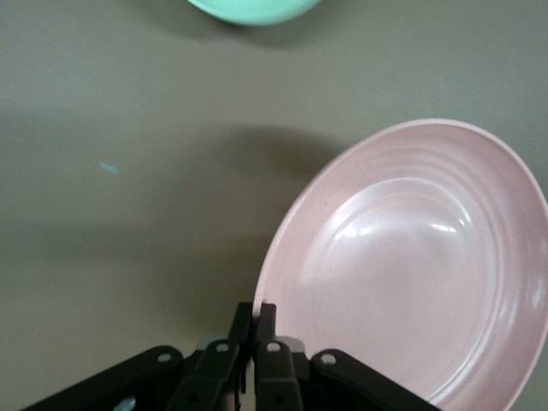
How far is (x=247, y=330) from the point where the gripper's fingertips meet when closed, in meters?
0.030

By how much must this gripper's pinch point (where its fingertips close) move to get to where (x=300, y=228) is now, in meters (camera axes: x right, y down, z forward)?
(0.022, -0.053, 0.001)

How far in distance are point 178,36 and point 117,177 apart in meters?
0.121

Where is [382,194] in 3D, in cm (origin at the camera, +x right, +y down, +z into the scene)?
(5.8, -0.8, 18.2)

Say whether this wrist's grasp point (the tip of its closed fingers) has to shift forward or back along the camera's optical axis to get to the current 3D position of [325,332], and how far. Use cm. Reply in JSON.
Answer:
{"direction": "forward", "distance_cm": 2.1}

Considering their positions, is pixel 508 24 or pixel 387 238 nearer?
pixel 387 238

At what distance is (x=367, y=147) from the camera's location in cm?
16.0

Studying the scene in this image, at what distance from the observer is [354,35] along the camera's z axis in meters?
0.268

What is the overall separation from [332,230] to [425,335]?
3.78 inches

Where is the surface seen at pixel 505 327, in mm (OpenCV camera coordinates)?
(145, 75, 209)

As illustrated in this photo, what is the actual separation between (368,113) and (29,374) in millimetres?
388

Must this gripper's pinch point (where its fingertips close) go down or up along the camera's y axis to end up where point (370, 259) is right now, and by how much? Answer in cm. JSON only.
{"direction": "up", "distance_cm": 3.4}

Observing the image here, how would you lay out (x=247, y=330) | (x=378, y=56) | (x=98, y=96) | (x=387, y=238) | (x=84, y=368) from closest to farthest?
(x=247, y=330)
(x=387, y=238)
(x=98, y=96)
(x=378, y=56)
(x=84, y=368)

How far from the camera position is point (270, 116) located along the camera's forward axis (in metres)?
0.276

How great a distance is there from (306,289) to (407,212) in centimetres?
7.2

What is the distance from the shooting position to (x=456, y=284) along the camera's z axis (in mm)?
204

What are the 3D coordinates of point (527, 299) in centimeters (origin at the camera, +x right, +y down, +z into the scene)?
(15.6, 5.6, 20.4)

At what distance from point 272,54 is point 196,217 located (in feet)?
0.489

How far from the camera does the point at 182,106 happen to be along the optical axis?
0.866 feet

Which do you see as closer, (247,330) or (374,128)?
(247,330)

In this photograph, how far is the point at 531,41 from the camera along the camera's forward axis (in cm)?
29.0

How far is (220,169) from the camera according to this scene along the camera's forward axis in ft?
0.922

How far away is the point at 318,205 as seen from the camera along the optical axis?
0.166 meters

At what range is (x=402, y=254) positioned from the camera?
0.632 ft

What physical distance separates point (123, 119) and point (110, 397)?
8.68 inches

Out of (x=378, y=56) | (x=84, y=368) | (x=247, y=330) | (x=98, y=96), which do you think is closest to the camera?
(x=247, y=330)
